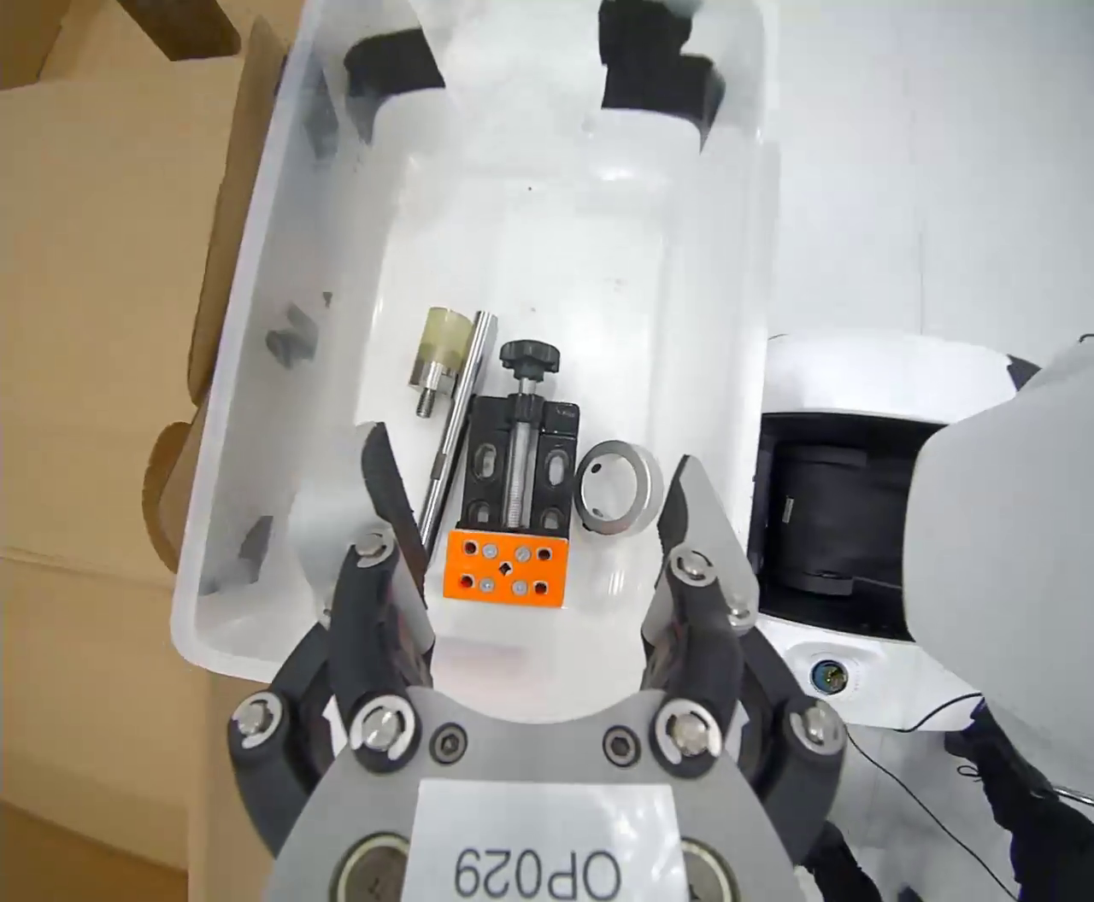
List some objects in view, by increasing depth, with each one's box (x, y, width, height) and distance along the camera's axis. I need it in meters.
- silver metal ring: [654, 698, 69, 66]; 0.061 m
- silver metal ring: [348, 694, 68, 67]; 0.062 m
- silver metal ring: [232, 691, 52, 58]; 0.071 m
- black orange clamp vise: [444, 340, 135, 267]; 0.197 m
- silver metal ring: [574, 440, 90, 96]; 0.210 m
- metal rod: [418, 311, 79, 249]; 0.234 m
- white plastic bin: [172, 0, 605, 720]; 0.246 m

